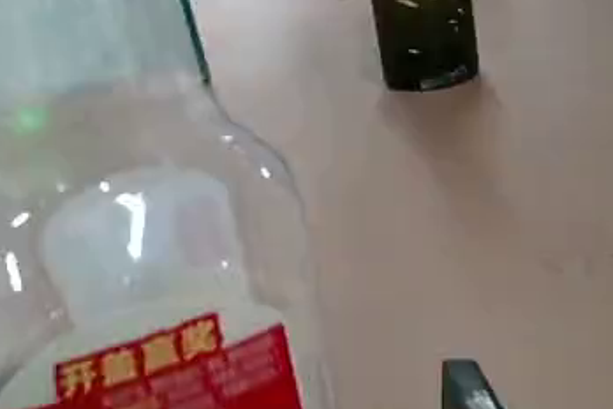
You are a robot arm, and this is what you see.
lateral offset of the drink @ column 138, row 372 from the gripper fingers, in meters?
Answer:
0.012 metres to the left.
